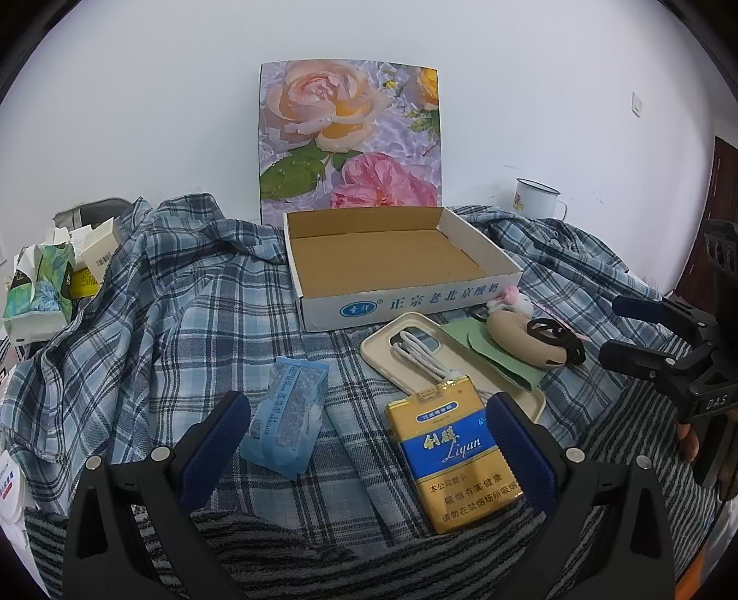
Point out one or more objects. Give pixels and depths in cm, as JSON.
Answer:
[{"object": "green cloth", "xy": [501, 358], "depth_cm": 19.5}, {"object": "yellow cigarette pack", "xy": [455, 457], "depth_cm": 13.5}, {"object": "blue tissue pack", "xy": [288, 416], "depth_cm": 14.8}, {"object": "cream phone case", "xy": [378, 356], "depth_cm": 22.2}, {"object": "floral board", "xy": [351, 134], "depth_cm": 37.7}, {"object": "plaid shirt", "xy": [152, 323], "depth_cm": 21.4}]

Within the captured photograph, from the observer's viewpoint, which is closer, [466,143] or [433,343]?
[433,343]

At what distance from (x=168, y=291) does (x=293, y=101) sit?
32.9cm

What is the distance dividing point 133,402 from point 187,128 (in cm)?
45.1

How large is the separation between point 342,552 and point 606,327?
362mm

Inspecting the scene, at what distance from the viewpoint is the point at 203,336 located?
215 millimetres

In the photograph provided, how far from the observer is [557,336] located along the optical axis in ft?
0.679

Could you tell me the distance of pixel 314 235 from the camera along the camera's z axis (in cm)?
36.8

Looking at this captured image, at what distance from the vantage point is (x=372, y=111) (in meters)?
0.367

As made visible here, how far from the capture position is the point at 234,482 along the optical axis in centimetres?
13.3

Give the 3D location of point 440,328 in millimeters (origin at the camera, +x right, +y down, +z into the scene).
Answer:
(61, 14, 235)

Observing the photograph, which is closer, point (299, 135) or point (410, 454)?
point (410, 454)

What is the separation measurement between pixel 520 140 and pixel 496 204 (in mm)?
184

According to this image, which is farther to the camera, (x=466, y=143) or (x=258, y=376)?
(x=466, y=143)

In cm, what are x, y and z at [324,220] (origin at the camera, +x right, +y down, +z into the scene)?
(-5.9, -12.1, 36.0)

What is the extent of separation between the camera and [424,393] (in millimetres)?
167

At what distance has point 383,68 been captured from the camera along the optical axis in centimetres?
33.8

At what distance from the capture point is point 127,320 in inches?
7.47
